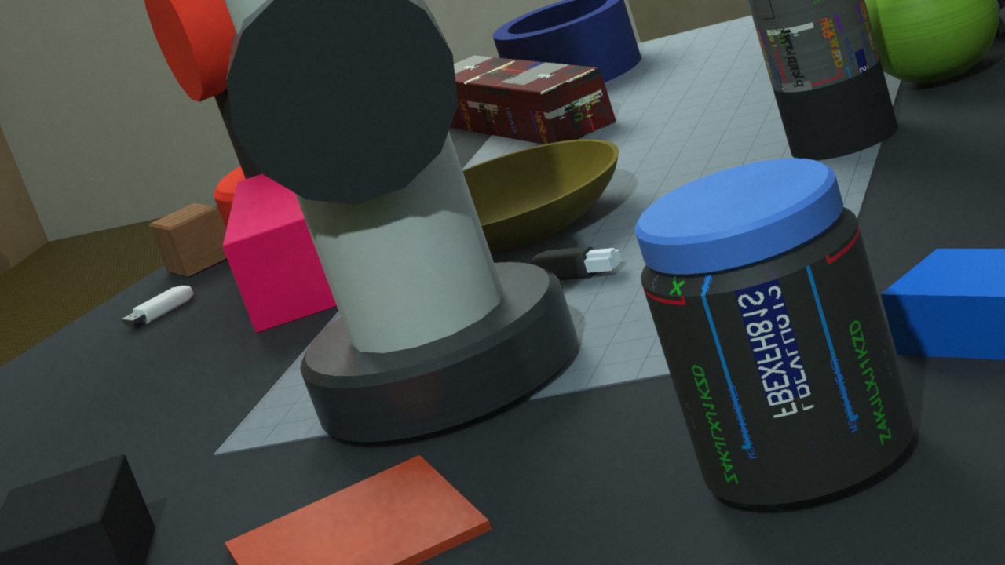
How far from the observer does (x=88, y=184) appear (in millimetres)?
5081

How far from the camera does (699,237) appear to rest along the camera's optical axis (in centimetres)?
64.9

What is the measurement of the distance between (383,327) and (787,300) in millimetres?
259

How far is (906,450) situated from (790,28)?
1.239 ft

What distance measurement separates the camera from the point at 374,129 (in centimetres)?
81.3

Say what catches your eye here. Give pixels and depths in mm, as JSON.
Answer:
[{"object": "box", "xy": [530, 100], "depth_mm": 1250}, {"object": "plug", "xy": [159, 306], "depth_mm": 1166}]

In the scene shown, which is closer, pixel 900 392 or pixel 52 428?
pixel 900 392

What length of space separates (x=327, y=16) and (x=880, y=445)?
0.292 meters

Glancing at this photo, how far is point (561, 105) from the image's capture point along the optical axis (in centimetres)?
123.7

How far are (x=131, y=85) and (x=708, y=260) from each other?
440.6cm

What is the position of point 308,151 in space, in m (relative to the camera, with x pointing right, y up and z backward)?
(-0.082, 0.055, -0.812)

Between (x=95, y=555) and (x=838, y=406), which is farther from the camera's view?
(x=95, y=555)

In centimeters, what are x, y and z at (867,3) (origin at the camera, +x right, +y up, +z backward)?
(20.8, 15.9, -109.6)

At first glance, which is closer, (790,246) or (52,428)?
(790,246)

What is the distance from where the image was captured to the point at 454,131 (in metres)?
1.380

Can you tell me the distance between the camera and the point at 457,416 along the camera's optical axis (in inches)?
33.14

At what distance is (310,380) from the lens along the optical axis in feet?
2.862

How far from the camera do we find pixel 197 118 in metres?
4.880
